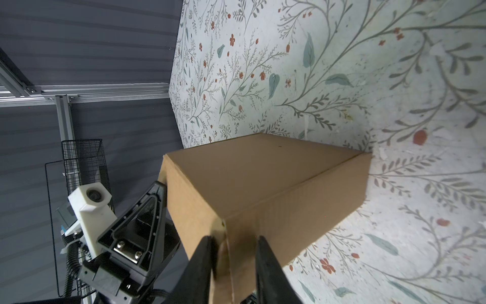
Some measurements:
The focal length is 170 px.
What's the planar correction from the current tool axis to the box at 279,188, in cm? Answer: right: 2.6cm / up: 2.1cm
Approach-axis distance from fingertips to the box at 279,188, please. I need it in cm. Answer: 2.2cm
